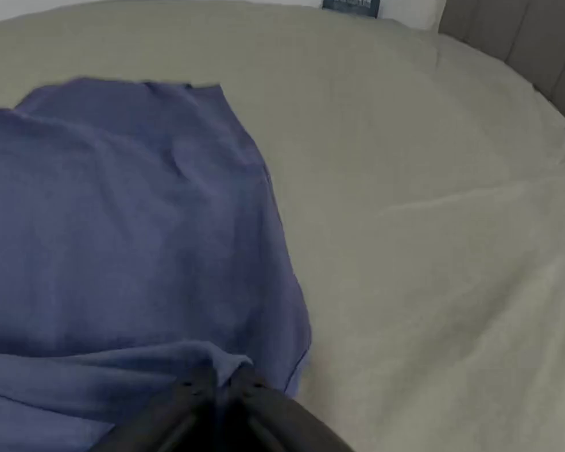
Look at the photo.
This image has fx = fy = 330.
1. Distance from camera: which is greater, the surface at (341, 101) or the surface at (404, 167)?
surface at (341, 101)
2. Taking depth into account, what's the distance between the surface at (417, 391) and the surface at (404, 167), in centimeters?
18.1
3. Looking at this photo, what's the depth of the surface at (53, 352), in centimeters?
12.2
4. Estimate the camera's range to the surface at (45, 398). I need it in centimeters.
10.7
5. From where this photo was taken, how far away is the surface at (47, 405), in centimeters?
10.7
